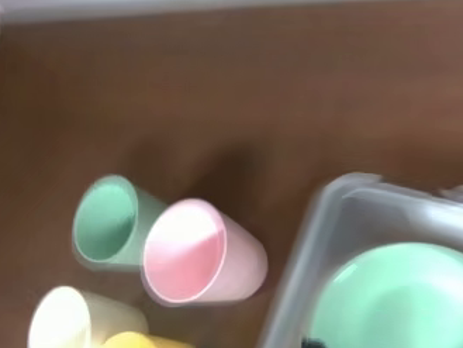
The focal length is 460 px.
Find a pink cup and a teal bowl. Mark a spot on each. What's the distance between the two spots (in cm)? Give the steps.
Pink cup: at (203, 255), depth ≈ 37.7 cm
Teal bowl: at (422, 326), depth ≈ 28.2 cm
Offset across the image ≈ 14.9 cm
Depth offset = 37.7 - 28.2 = 9.5 cm
Total distance = √(offset across the image² + depth offset²) = √(14.9² + 9.5²) = 17.7 cm
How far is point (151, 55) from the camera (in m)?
0.564
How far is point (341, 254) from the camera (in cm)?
30.6
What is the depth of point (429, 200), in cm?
25.0
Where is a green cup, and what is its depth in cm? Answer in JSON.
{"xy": [118, 209], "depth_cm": 42.0}
